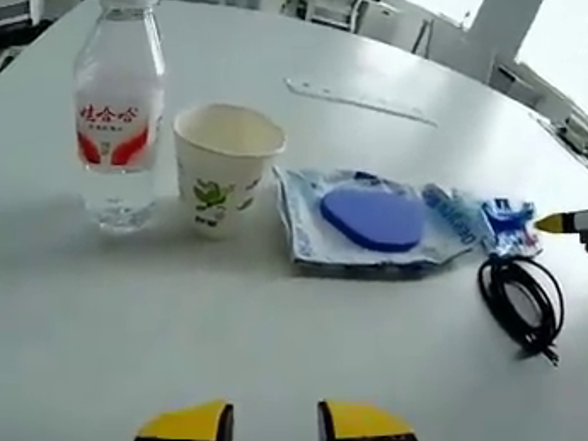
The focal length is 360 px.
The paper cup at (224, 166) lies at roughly 212 millimeters from the camera.
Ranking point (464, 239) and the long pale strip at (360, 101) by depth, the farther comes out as the long pale strip at (360, 101).
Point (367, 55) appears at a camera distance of 861 millimeters.
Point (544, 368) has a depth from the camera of 263 millimeters.
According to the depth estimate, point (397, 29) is 3363 millimeters from the camera.
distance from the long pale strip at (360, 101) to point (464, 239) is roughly 318 millimeters
